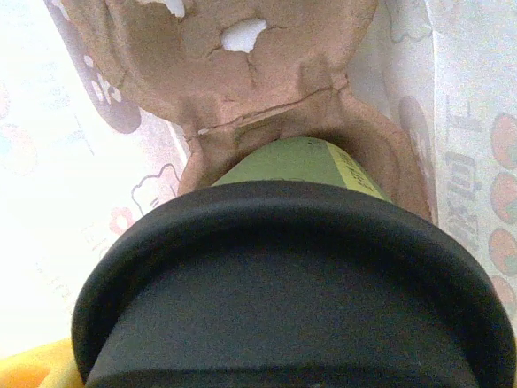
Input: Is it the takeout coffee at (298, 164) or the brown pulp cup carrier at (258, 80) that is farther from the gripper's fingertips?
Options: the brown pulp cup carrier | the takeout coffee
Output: the brown pulp cup carrier
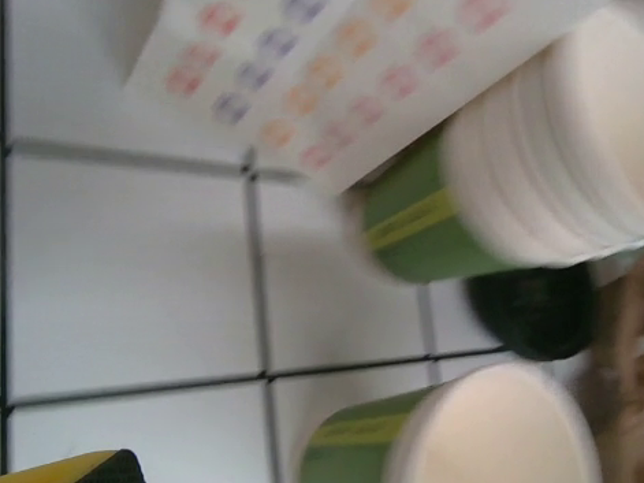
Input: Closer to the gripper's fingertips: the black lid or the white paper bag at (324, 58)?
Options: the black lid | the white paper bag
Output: the white paper bag
